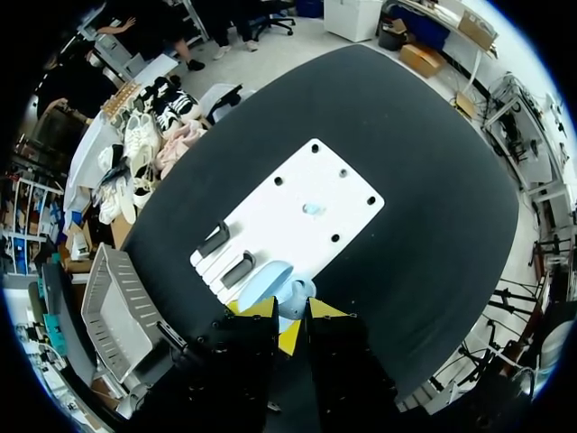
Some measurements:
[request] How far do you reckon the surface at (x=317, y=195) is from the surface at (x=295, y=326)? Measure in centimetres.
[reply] 20.2cm
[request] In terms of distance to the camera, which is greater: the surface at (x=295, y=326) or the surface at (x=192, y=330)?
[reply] the surface at (x=192, y=330)
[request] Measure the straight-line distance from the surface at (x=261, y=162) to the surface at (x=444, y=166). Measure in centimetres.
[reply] 35.5cm
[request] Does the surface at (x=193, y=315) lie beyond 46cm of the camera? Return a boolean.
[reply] false
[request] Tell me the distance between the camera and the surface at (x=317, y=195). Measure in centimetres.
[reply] 28.2cm
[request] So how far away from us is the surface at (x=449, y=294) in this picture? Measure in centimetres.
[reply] 24.7cm
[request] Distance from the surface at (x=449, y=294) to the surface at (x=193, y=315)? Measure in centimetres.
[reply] 47.7cm
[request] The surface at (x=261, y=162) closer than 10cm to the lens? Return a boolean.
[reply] false
